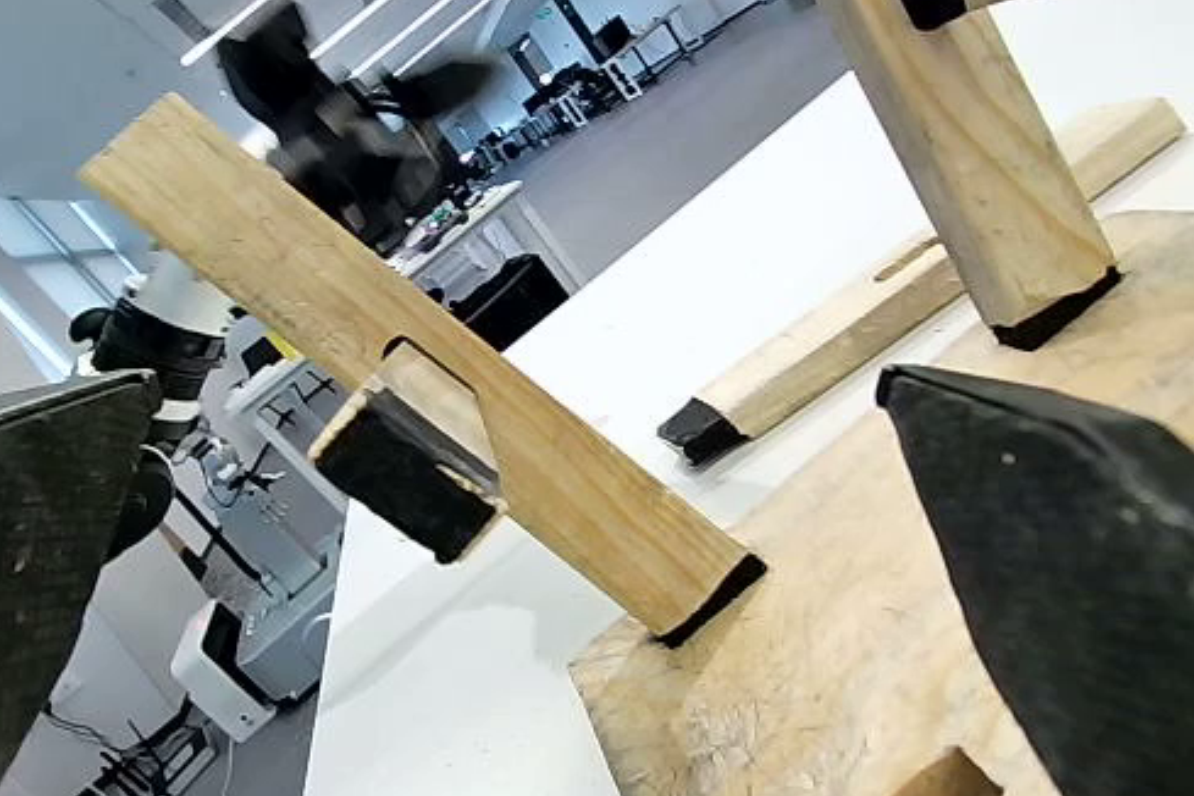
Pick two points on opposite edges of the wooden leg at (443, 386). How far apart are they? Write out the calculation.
Real span ≈ 23.1 cm
Endpoints: (122, 132), (720, 605)
Span in the image = √((720 - 122)² + (605 - 132)²) = 762 px
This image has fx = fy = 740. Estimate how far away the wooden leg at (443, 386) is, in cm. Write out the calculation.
Distance from the camera = focal length × real span / span in the image = 740 × 23.1 / 762 = 22.4 cm
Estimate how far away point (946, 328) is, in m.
0.303
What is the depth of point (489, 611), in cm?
37.6
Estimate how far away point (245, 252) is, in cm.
22.2
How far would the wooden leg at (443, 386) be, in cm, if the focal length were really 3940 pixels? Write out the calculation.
Distance from the camera = focal length × real span / span in the image = 3940 × 23.1 / 762 = 119.4 cm
